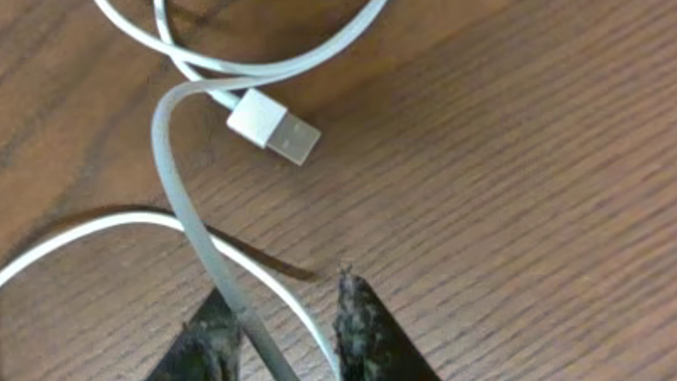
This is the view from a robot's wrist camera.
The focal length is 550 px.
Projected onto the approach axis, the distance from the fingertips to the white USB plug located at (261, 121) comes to 84 mm.
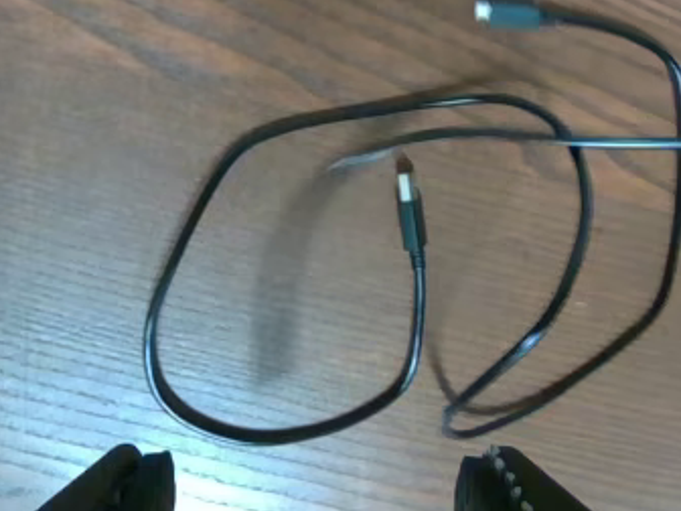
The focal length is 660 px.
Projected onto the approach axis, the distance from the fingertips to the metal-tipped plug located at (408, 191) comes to 203 mm.
